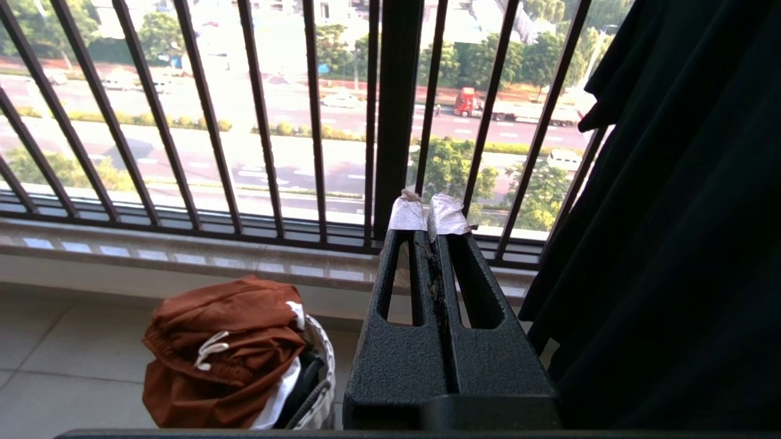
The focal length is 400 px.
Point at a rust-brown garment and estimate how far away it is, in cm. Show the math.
Pixel: (196, 398)
Edges: (152, 352), (301, 351)
Span in the image = √((301 - 152)² + (352 - 351)²) = 149 px
Real span ≈ 27.0 cm
Distance = focal length × real span / span in the image = 400 × 27.0 / 149 = 72.5 cm
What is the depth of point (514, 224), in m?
1.12
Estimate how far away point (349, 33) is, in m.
0.78
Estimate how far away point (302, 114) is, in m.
0.92
